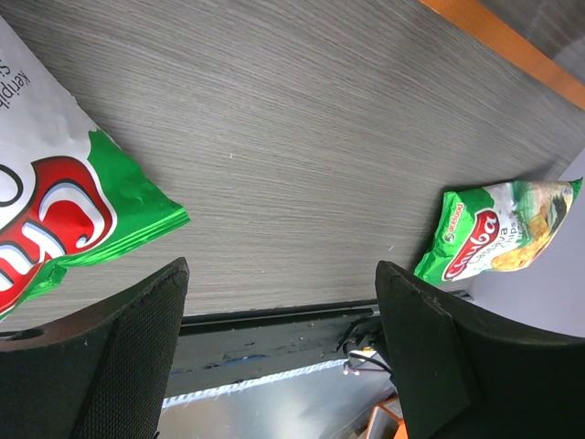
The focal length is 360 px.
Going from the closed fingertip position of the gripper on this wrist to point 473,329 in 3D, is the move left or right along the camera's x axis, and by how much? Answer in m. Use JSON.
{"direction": "right", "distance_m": 0.042}

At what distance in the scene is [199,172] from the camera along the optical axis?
0.868ft

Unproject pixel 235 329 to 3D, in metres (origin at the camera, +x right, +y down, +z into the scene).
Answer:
(-0.066, 0.124, 0.410)

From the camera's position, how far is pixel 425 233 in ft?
1.64

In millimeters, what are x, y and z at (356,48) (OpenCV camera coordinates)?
(47, -130, 268)

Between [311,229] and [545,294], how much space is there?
0.59 metres

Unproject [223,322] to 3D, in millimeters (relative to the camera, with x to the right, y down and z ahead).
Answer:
(-76, 110, 390)

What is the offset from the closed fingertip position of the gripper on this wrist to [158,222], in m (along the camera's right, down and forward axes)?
(-0.080, -0.018, 0.072)

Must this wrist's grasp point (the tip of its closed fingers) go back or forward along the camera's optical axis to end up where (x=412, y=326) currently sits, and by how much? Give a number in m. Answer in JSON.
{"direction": "back", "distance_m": 0.044}

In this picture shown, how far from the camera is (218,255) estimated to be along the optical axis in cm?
32.5

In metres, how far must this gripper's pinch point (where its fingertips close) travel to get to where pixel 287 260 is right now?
0.23

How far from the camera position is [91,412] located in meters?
0.07

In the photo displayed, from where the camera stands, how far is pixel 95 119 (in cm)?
20.9

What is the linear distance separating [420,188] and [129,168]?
0.33m

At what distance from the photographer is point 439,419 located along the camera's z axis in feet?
0.29

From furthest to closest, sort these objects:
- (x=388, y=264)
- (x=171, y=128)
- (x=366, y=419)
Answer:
(x=366, y=419), (x=171, y=128), (x=388, y=264)

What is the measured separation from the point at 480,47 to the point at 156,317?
36.7cm

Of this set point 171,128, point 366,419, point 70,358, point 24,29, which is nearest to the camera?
point 70,358

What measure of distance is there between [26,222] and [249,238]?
0.647 ft

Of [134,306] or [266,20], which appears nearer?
[134,306]

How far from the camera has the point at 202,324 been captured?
37.4 cm

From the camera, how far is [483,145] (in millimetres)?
441

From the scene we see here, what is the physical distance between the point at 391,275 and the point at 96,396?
94 millimetres

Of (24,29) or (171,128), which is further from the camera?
(171,128)

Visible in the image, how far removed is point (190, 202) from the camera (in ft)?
0.91

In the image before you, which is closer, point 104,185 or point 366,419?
point 104,185

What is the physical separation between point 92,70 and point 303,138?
0.15 meters
